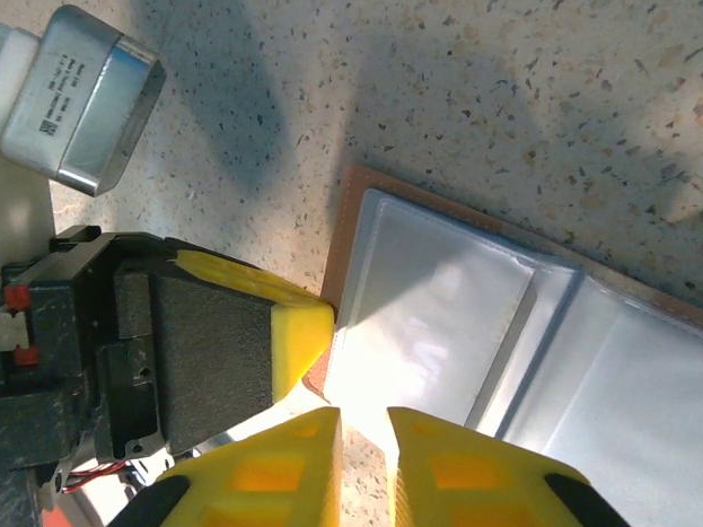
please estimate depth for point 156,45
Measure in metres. 0.224 metres
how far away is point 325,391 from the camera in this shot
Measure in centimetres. 19.0 centimetres
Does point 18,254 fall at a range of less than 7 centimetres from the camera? no
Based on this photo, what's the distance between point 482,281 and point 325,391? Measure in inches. 3.7 inches
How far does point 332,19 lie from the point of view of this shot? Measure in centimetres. 15.3 centimetres
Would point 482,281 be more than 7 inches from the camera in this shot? no
